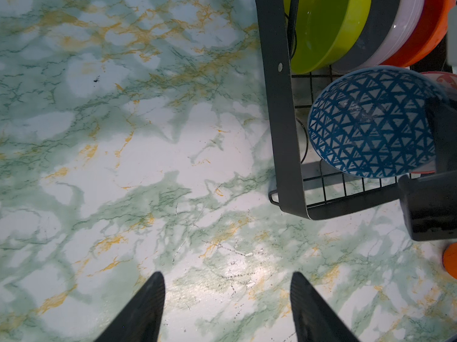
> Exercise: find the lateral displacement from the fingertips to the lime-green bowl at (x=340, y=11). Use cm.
Right: 11 cm.
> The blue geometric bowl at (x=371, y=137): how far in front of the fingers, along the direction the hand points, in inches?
About 5 in.
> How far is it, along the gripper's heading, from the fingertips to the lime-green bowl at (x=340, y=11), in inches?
About 7 in.
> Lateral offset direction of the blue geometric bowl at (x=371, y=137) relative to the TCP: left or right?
Right.
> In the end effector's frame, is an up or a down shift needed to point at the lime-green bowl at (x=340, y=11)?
Up.
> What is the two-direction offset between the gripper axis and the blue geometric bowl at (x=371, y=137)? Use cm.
Right: 15 cm and up: 2 cm.
